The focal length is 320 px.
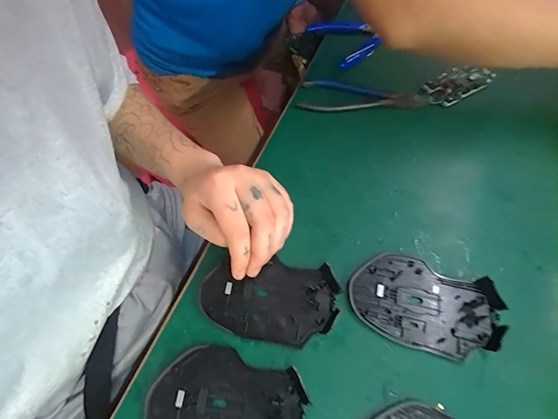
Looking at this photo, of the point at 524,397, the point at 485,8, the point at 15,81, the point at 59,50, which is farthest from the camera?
the point at 485,8

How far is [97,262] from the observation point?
0.904ft

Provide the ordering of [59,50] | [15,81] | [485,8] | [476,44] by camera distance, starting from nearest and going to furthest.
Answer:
[15,81] < [59,50] < [485,8] < [476,44]

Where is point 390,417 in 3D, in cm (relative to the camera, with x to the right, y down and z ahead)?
(7.9, 14.8, 23.1)

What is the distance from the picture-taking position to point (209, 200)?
10.04 inches

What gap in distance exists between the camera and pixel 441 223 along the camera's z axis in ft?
1.014

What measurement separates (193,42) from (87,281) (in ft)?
1.640

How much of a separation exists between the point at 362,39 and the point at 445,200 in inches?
10.82

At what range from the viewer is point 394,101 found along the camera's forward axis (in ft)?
1.245

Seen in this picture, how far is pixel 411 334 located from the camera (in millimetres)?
257

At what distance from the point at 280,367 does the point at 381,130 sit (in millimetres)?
285

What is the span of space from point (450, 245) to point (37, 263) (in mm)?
331

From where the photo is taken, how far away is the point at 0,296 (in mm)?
207

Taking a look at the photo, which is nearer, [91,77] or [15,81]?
[15,81]

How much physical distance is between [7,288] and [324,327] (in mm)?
222

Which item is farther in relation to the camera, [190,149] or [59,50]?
[190,149]

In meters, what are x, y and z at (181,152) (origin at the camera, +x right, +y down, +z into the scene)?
(-0.100, -0.058, 0.332)

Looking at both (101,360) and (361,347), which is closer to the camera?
(361,347)

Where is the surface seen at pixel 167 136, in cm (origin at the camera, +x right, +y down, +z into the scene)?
(-11.8, -7.7, 34.4)

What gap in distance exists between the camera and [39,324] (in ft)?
0.805

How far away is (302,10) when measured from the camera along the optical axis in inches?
31.42

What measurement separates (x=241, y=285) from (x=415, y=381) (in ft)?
0.501

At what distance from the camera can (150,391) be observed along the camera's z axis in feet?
0.801
